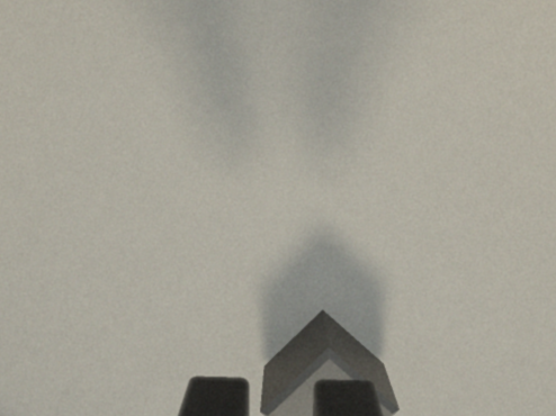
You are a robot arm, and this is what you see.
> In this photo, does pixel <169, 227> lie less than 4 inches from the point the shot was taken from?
no
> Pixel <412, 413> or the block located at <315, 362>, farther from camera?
pixel <412, 413>
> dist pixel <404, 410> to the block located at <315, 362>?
1.7 inches
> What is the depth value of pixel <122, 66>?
4.7 inches
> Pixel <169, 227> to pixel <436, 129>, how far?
2.7 inches
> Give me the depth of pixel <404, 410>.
5.4 inches
